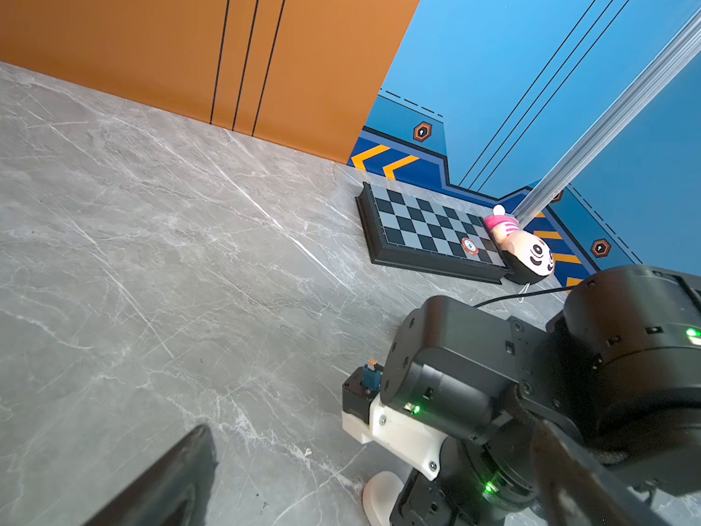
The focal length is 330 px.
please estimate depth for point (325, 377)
Maybe 38.2 cm.
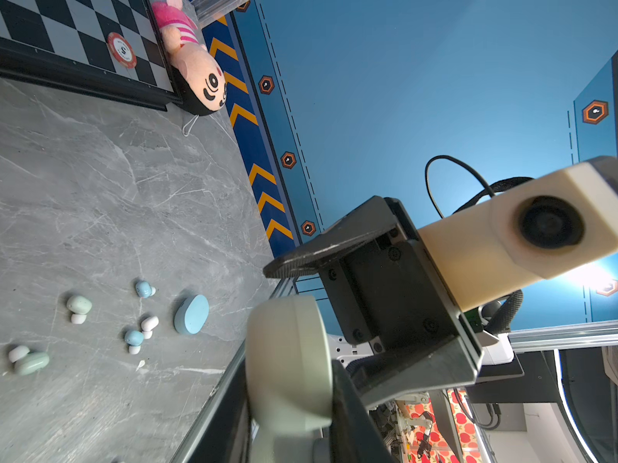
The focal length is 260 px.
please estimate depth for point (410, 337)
Maybe 15.7 cm.
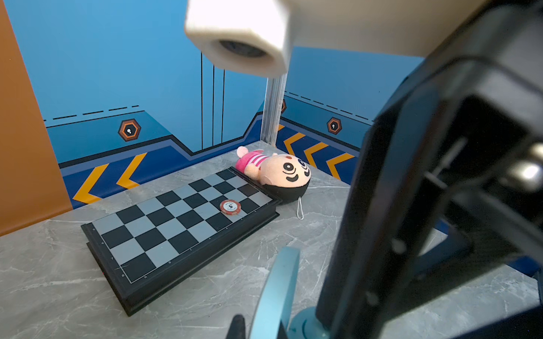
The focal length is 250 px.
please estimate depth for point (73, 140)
Maybe 43.5 cm.
